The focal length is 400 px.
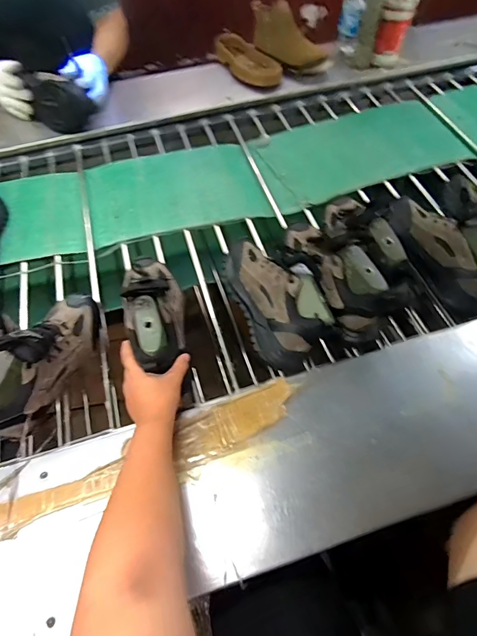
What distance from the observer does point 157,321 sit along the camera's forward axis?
0.601 meters

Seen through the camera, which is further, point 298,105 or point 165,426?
point 298,105

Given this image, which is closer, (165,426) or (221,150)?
(165,426)

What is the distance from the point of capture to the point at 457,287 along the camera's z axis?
0.736 m

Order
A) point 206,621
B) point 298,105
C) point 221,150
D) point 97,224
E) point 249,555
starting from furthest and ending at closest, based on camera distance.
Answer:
point 298,105 → point 221,150 → point 97,224 → point 206,621 → point 249,555

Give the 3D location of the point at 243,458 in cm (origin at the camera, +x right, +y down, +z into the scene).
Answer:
(0.7, 20.4, 57.7)

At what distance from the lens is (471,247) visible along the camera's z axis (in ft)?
2.435

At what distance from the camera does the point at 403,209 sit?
861mm

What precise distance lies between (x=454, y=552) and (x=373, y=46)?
1.342 metres

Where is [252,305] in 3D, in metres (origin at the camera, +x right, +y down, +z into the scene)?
(0.025, -0.023, 0.725)

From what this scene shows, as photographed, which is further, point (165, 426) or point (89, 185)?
point (89, 185)

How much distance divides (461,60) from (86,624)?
165.7cm

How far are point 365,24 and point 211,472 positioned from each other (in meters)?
1.324

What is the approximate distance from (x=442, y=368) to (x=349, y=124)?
2.679ft

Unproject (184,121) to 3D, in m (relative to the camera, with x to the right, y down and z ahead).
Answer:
(-0.158, -0.578, 1.173)

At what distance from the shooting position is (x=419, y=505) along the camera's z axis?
1.807ft

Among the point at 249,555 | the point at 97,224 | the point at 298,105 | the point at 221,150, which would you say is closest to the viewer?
the point at 249,555

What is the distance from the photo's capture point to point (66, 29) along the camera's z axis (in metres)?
1.368

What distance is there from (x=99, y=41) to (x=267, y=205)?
0.782 meters

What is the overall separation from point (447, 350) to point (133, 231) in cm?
68.8

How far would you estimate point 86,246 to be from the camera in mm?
884

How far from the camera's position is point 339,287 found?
26.89 inches

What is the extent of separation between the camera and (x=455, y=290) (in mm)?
739
